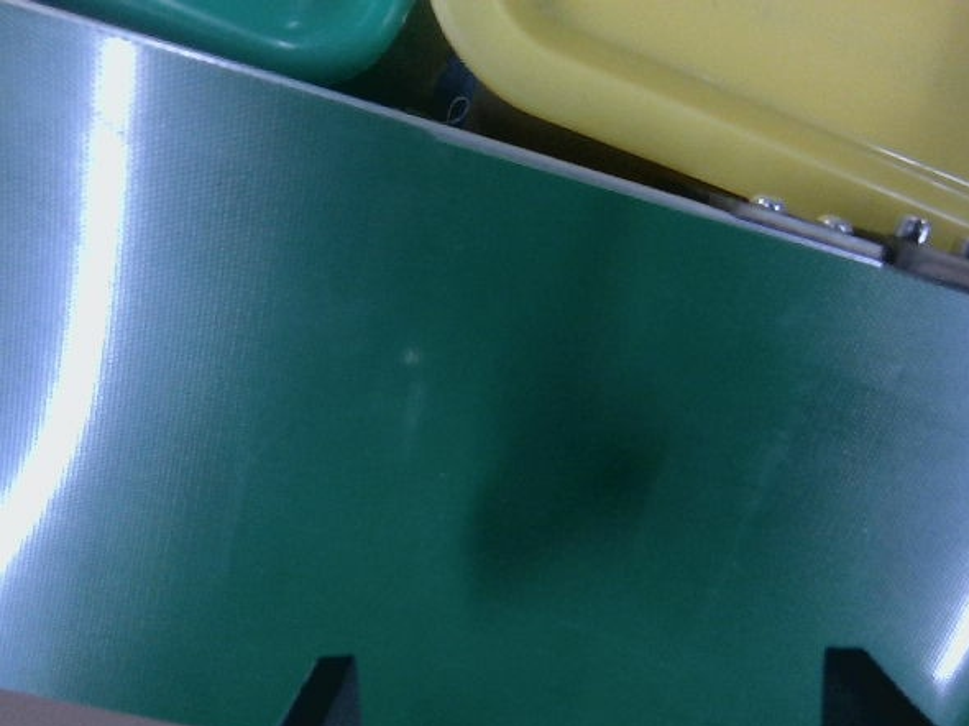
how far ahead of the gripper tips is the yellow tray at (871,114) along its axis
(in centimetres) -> ~6.3 cm
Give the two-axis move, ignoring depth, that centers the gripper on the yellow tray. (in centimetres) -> 8.1 cm right; 12.8 cm up
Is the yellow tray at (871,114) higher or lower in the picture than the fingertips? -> higher
